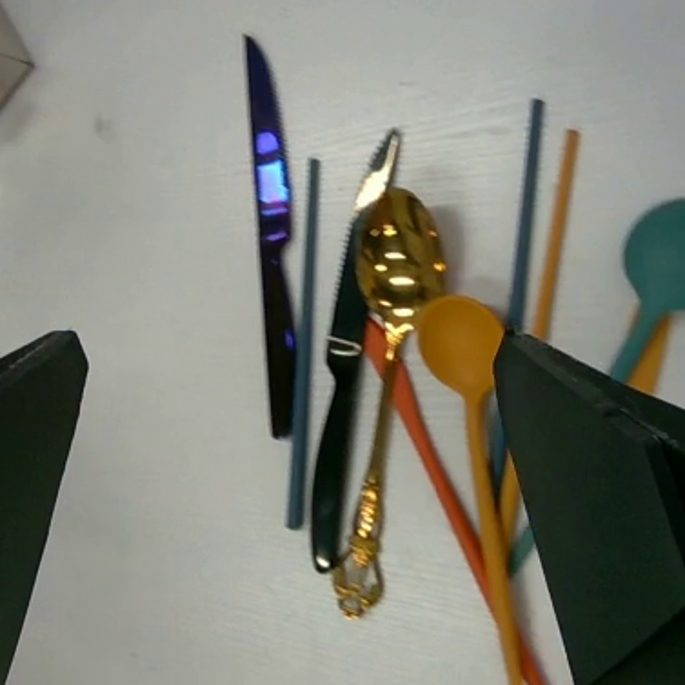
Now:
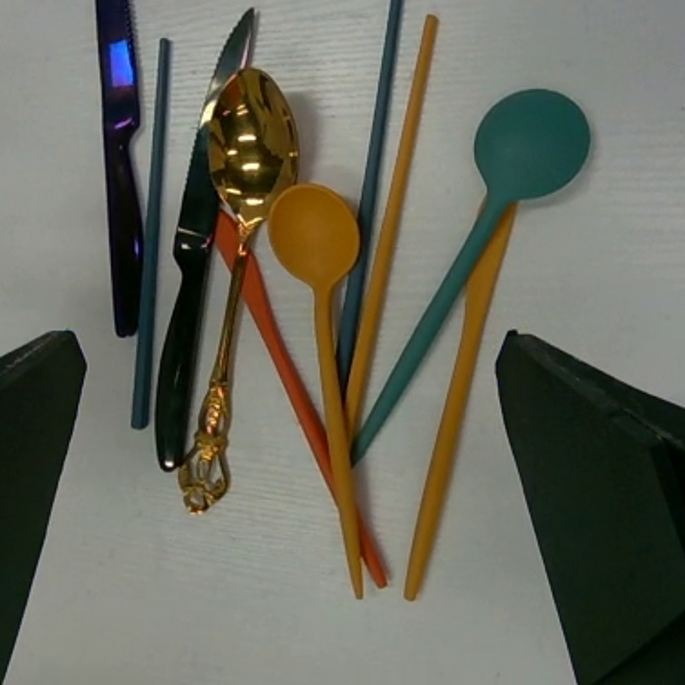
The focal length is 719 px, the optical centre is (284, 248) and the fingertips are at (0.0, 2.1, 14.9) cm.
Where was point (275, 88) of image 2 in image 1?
[420, 205]
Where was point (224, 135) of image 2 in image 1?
[372, 252]
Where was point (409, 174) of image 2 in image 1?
[557, 285]
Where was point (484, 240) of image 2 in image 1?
[639, 351]
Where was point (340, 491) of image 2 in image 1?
[497, 604]
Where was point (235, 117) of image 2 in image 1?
[383, 236]
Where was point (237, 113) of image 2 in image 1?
[384, 233]
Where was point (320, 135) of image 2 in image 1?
[466, 247]
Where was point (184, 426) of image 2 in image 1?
[338, 528]
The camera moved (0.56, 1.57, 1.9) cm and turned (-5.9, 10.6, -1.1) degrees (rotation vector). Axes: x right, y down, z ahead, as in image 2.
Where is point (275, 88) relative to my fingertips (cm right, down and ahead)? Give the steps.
Same point in image 1: (420, 205)
Lens distortion: small
Without the rotation = (420, 205) rotated by (5.9, -10.6, 1.1) degrees = (288, 133)
Disparity in y = 133 − 88 = 45 px
Pixels from centre = 133 − 248 = -115 px
Depth = (focal length × move down − pixels from centre × move ahead) ÷ disparity = (719 × 1.57 − (-115) × 1.9) ÷ 45 = (1128.83 − (-218.5)) ÷ 45 = 1347.33 ÷ 45 = 29.9 cm
Right of the camera = (x − centre x) × depth ÷ focal length = (275 − 284) × 29.9 ÷ 719 = -0.4 cm
Down from the camera = (y − centre y) × depth ÷ focal length = (88 − 248) × 29.9 ÷ 719 = -6.7 cm
From the fingertips = (right, down, depth) − fingertips = (-0.4, -6.7, 29.9) − (0.0, 2.1, 14.9) = (-0.4, -8.8, 15.0) cm
Would the fingertips close on that exact spot? no
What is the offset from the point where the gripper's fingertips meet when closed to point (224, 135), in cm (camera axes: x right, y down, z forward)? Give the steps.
Same point in image 1: (372, 252)
Lens distortion: small
Without the rotation = (372, 252) rotated by (5.9, -10.6, 1.1) degrees = (239, 178)
Disparity in y = 178 − 135 = 43 px
Pixels from centre = 178 − 248 = -70 px
Depth = (focal length × move down − pixels from centre × move ahead) ÷ disparity = (719 × 1.57 − (-70) × 1.9) ÷ 43 = (1128.83 − (-133)) ÷ 43 = 1261.83 ÷ 43 = 29.3 cm
Right of the camera = (x − centre x) × depth ÷ focal length = (224 − 284) × 29.3 ÷ 719 = -2.4 cm
Down from the camera = (y − centre y) × depth ÷ focal length = (135 − 248) × 29.3 ÷ 719 = -4.6 cm
From the fingertips = (right, down, depth) − fingertips = (-2.4, -4.6, 29.3) − (0.0, 2.1, 14.9) = (-2.4, -6.7, 14.4) cm
Would the fingertips close on that exact spot? no
